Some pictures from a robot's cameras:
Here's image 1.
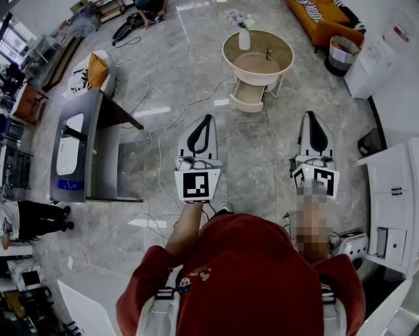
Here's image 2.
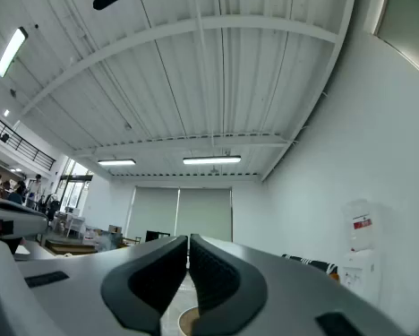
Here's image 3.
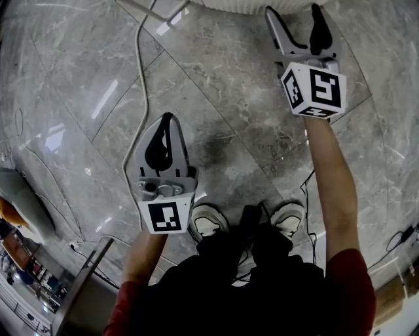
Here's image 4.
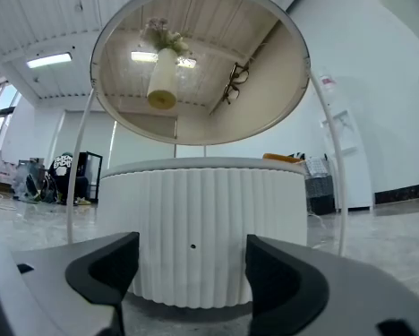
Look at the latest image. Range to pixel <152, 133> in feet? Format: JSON {"estimate_ft": 1.7}
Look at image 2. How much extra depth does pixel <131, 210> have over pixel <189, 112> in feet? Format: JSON {"estimate_ft": 7.1}
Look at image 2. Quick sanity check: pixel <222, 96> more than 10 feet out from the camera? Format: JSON {"estimate": false}
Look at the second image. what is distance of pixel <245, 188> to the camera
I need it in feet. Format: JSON {"estimate_ft": 14.0}
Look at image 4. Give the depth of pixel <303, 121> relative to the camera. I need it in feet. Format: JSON {"estimate_ft": 4.8}
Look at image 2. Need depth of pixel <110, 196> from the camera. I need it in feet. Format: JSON {"estimate_ft": 14.3}
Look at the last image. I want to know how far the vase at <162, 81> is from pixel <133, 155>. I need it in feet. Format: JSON {"estimate_ft": 11.4}
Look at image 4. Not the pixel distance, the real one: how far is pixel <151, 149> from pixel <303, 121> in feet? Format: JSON {"estimate_ft": 11.0}
